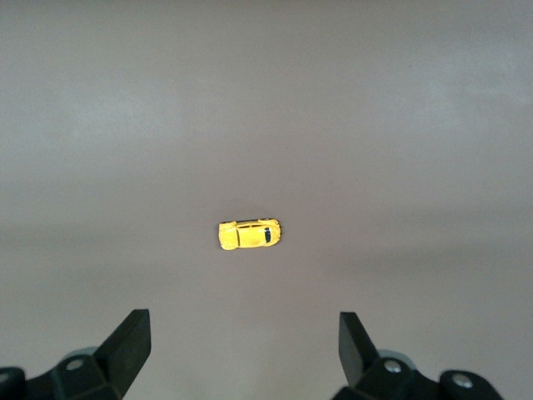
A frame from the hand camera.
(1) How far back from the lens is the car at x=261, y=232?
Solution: 533 millimeters.
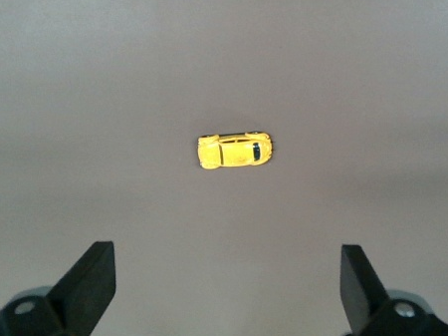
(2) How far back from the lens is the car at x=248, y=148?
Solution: 533 millimeters.
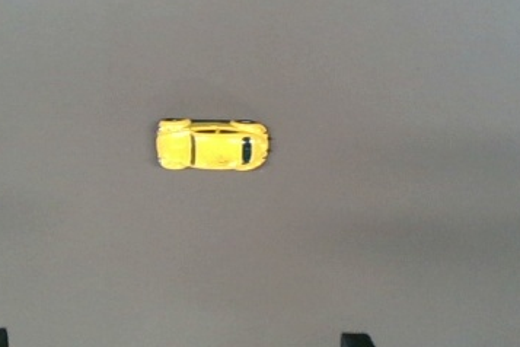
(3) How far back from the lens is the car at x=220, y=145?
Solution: 515 millimeters.
